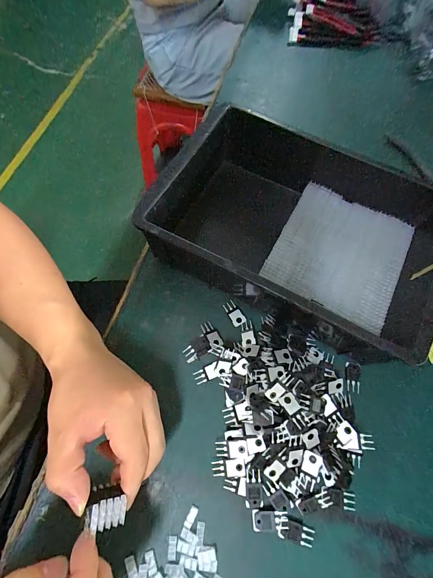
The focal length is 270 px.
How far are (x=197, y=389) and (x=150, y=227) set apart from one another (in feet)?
0.565

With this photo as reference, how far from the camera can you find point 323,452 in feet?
0.826

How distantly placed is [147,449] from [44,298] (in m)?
0.166

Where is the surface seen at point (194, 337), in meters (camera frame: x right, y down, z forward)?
(-0.025, 0.054, 0.303)

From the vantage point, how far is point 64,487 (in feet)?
0.620

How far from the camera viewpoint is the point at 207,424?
0.885 ft

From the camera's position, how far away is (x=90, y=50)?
5.516 feet

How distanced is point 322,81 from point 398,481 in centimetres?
76.5

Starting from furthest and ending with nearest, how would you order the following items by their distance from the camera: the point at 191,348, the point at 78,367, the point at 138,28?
the point at 138,28 → the point at 191,348 → the point at 78,367

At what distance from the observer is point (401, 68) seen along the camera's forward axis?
0.573 meters

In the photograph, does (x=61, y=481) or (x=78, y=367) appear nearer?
(x=61, y=481)

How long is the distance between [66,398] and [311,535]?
0.807 feet

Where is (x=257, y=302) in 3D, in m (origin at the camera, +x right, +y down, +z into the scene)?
(0.048, 0.015, 0.315)

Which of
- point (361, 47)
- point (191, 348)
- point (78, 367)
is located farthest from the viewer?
point (361, 47)

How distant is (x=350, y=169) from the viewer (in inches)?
12.82

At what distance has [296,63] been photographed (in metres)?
0.576

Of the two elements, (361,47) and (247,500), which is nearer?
(247,500)

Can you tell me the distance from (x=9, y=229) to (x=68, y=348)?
144mm

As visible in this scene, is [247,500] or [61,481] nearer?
[61,481]

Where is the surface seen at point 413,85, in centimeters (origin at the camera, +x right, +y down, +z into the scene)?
(40.9, -42.2, 55.8)

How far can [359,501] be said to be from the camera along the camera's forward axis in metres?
0.252

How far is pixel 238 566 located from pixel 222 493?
2.19 inches

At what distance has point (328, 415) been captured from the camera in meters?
0.265
